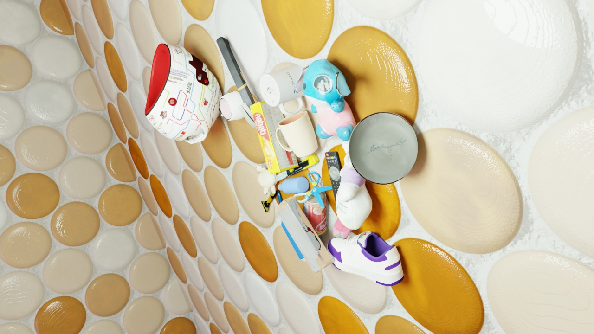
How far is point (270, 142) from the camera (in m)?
1.17
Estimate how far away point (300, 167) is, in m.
1.25
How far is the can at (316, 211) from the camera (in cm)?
122.8
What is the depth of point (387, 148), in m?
0.88
